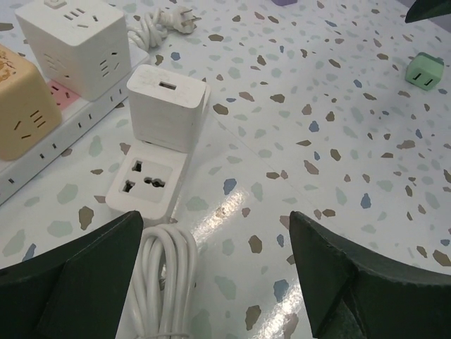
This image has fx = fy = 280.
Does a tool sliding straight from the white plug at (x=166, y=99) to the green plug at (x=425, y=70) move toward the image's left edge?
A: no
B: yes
A: no
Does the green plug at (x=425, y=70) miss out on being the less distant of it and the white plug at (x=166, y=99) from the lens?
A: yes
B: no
A: yes
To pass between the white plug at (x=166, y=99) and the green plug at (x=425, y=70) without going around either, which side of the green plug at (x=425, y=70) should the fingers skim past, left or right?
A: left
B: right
A: left
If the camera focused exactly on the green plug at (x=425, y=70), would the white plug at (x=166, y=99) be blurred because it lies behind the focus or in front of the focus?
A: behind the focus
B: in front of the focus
B: in front of the focus
